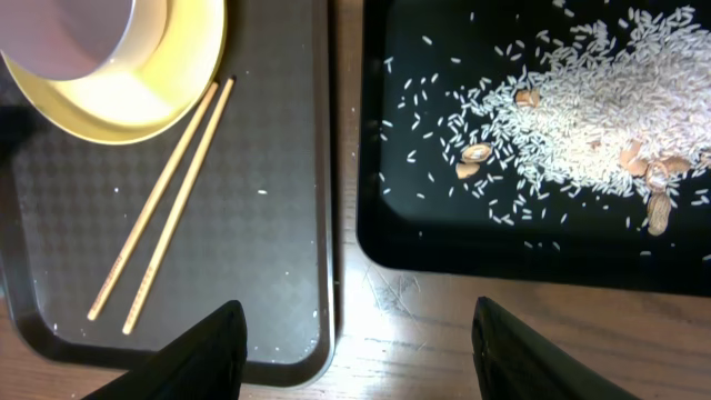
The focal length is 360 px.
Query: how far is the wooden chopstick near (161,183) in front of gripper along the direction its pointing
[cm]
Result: approx. 19.4 cm
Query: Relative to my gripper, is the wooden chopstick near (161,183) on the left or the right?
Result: left
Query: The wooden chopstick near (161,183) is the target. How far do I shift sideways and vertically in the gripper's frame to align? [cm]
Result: left 15.4 cm and down 3.8 cm
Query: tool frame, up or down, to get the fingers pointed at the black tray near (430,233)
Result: down
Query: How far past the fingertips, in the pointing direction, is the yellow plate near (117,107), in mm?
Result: approx. 211 mm
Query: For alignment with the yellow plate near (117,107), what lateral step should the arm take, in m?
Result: left 0.186 m
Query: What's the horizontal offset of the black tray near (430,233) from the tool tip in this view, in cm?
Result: right 5.6 cm
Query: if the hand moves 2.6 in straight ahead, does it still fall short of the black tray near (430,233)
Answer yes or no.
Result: yes
